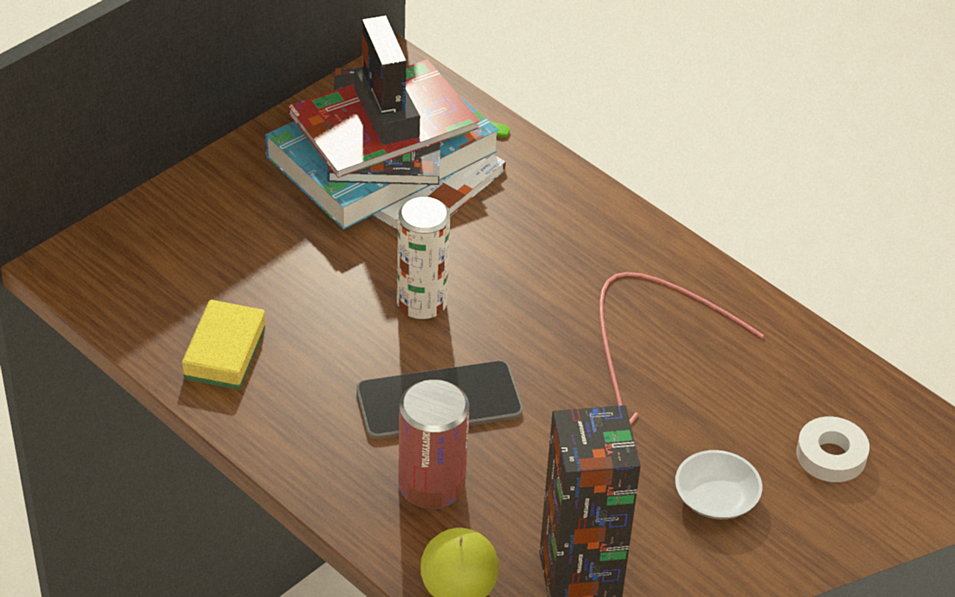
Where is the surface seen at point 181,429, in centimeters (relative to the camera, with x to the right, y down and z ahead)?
(-29.9, 13.2, 218.3)

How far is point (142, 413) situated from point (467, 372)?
59.4 centimetres

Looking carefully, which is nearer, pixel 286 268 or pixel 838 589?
pixel 838 589

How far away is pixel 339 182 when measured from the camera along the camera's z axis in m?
2.360

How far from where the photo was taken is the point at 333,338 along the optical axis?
2.261m

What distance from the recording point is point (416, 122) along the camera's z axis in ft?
7.747

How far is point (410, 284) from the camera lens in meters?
2.246

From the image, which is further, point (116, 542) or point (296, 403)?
point (116, 542)

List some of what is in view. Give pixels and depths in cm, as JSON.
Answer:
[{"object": "phone", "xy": [474, 380], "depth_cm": 221.5}]

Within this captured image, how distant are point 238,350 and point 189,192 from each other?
0.276 meters

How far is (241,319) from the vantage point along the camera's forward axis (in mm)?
2238

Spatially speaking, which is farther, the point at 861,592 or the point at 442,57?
the point at 442,57

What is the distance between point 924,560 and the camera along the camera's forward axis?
206.8cm

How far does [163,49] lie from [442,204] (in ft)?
1.187

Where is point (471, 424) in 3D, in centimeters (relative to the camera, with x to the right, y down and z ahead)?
(-0.6, 12.8, 218.0)

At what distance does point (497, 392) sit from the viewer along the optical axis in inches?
86.80

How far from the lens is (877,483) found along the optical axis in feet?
7.050

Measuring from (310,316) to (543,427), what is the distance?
0.934 feet
